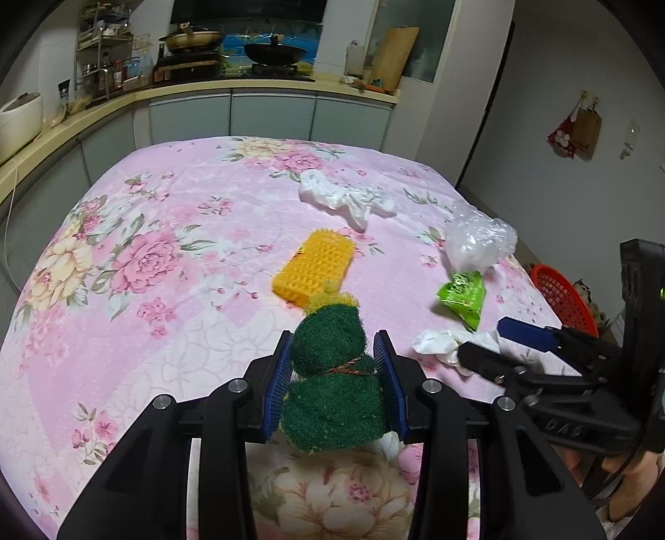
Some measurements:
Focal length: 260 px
Question: Depth estimate for the green scrubber at (333, 382), please. Give it in cm. A rough figure will do. Answer in JSON.
Answer: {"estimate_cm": 9}

Question: Tell me if the flowery pink tablecloth at (166, 291) is beyond 10 centimeters from the camera. Answer in JSON.
Answer: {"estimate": true}

Question: Is point (249, 304) nearer to the camera than point (432, 423), or the other way round? Answer in JSON.
Answer: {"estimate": "point (432, 423)"}

Question: At what distance from the camera does point (203, 319) appear, in cm? A rough figure will do. Answer in JSON.
Answer: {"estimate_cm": 17}

Question: How far does point (273, 212) lie from the point of view of this shot, in cm? A rough figure will do. Answer in JSON.
Answer: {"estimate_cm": 27}

Question: How long would a straight line from point (203, 319) to the green scrubber at (333, 382) be, in cm? A rough figure will do. Answer in JSON.
Answer: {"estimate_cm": 12}

Question: in the picture how much farther away point (402, 89) is than point (493, 342)
Give it in cm. A rough figure will do. Answer in JSON.
Answer: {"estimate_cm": 73}

Question: Can you tell how far point (282, 106) is from the camera, in cm? A rough figure will do. Answer in JSON.
Answer: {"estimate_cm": 89}

